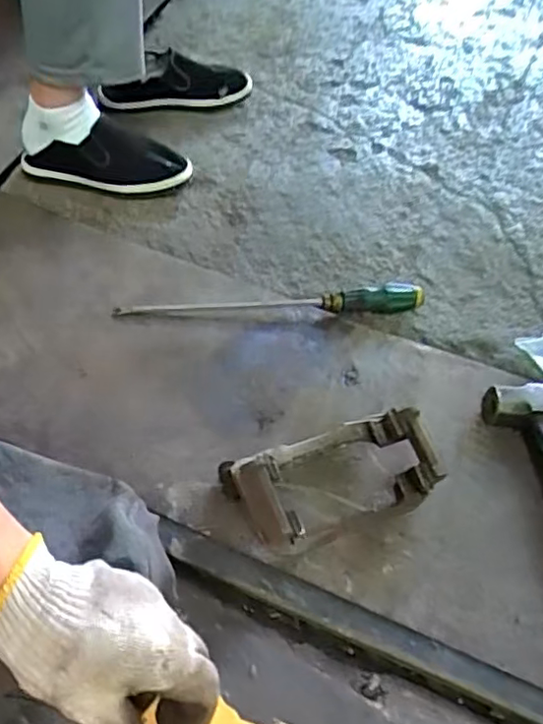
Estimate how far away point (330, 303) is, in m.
0.737
